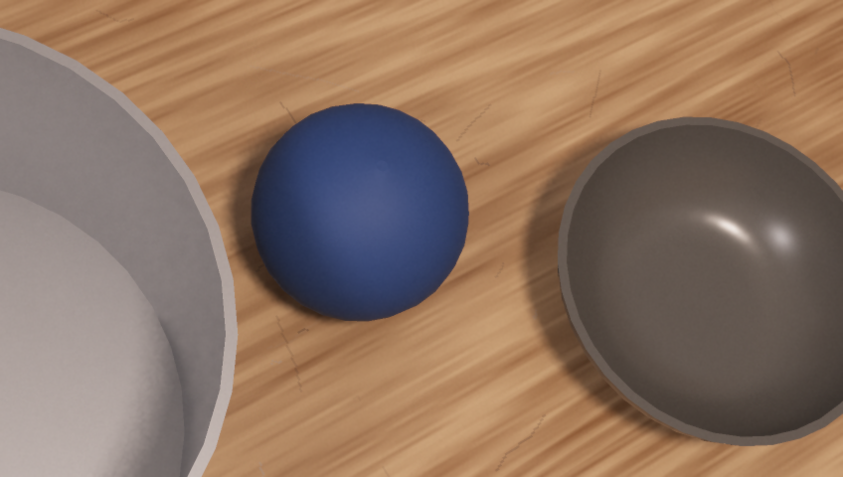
- the bowl at (709, 280) ↔ the spot at pixel (396, 214) distance (cm): 13.6
- straight-line distance the ball at (360, 212) to the spot at pixel (231, 113) (cm): 9.3
- the ball at (360, 212) depth (cm): 42.9
